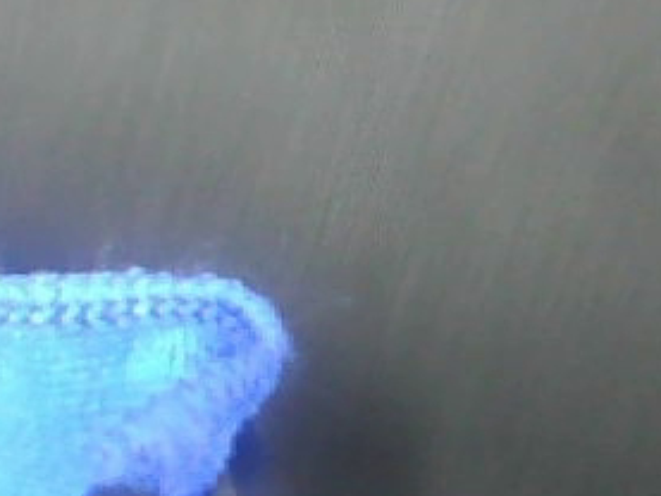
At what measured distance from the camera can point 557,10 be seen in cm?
24.5

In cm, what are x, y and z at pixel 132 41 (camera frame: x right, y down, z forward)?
(-3.8, -4.0, 22.9)

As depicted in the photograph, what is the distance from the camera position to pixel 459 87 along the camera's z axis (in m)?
0.237

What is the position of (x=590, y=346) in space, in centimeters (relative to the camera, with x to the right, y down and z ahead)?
(4.7, 1.8, 22.6)

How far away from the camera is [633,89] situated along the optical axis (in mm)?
243

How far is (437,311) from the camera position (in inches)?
8.79

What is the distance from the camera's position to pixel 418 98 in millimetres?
235

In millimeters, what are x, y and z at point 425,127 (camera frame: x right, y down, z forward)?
(18, -23, 234)

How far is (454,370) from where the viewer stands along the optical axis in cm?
22.0

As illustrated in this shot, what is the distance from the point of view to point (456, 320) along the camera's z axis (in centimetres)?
22.3

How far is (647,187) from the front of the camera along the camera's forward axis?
0.238 meters

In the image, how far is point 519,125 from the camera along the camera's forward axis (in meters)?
0.237
